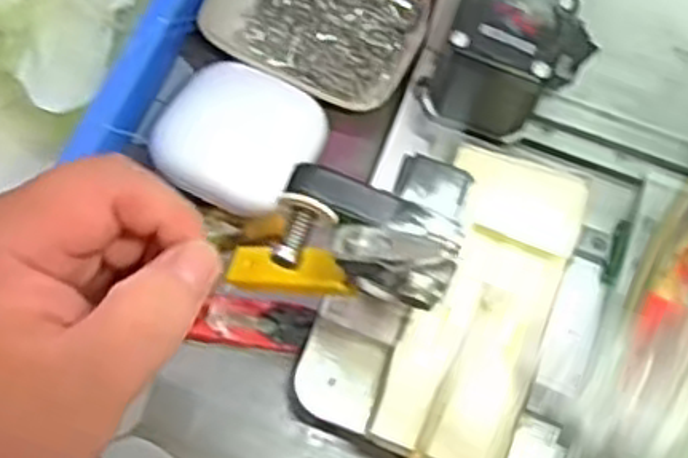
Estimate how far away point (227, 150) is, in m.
0.417
